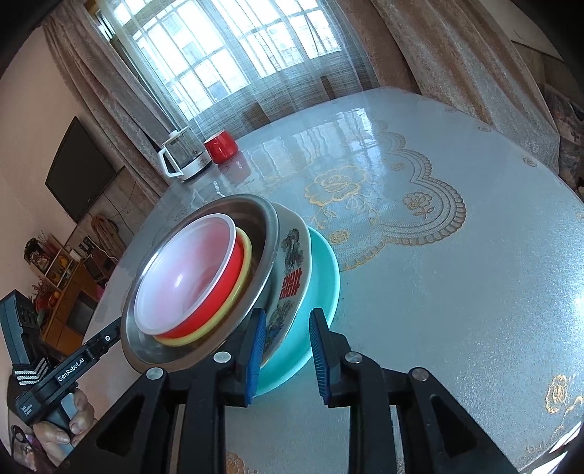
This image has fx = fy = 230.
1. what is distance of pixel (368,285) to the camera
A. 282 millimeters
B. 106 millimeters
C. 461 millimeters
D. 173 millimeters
D
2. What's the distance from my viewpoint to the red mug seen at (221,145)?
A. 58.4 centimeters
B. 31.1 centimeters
A
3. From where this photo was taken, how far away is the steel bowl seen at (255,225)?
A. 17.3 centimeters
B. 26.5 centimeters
A
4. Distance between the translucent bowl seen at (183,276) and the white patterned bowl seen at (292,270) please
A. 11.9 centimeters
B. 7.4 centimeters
A
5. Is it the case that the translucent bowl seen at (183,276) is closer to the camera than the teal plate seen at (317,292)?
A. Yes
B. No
B
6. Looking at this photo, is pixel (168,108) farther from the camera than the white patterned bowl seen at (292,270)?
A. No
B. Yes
B
